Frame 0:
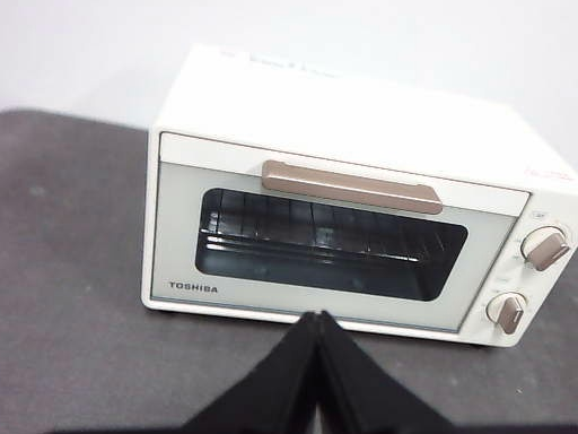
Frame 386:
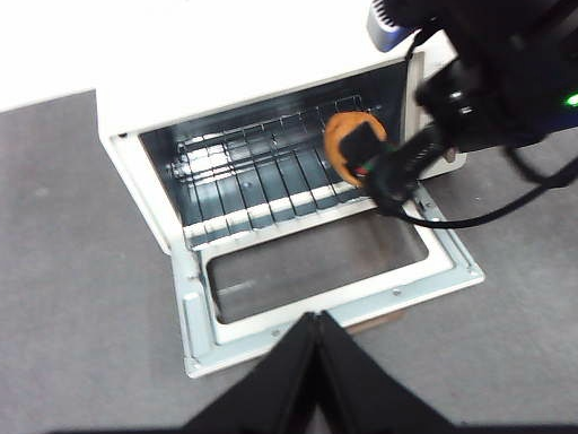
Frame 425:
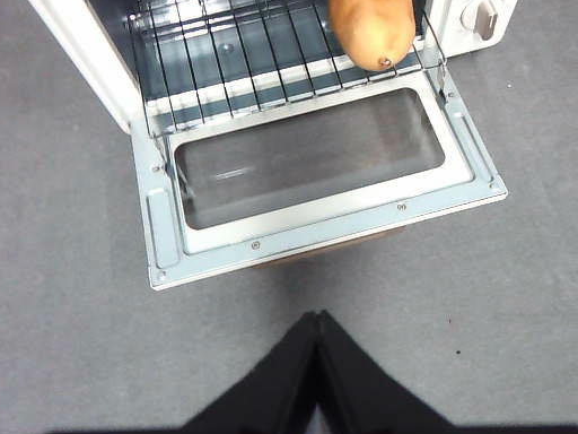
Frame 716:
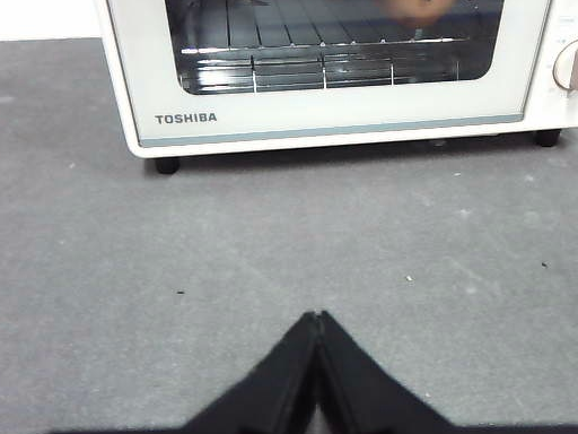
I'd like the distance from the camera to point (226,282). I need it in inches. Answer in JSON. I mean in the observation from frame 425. {"answer_in": 17.5}
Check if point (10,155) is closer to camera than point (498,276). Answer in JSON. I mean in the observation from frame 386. {"answer": false}
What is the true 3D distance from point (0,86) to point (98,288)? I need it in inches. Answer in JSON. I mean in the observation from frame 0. {"answer_in": 17.1}
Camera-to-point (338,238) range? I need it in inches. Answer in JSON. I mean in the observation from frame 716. {"answer_in": 13.1}
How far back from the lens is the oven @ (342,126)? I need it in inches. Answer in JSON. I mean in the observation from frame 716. {"answer_in": 15.0}
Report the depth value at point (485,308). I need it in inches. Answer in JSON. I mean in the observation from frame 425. {"answer_in": 16.3}
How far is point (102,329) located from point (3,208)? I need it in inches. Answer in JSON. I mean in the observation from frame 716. {"answer_in": 6.1}
